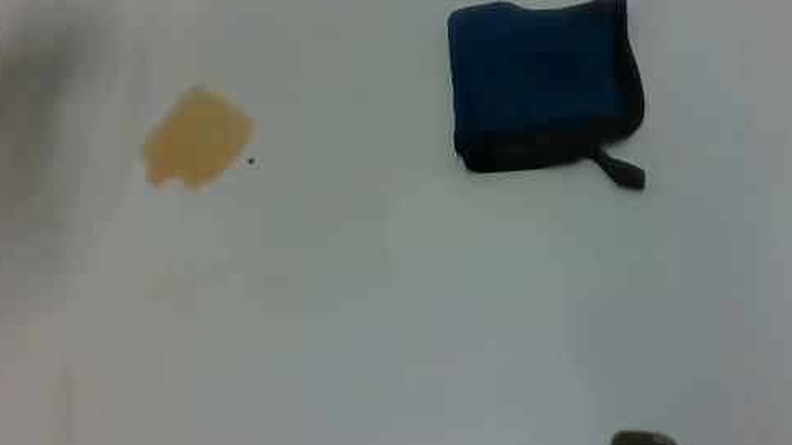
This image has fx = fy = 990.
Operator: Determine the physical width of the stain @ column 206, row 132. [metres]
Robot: 0.065 m wide.
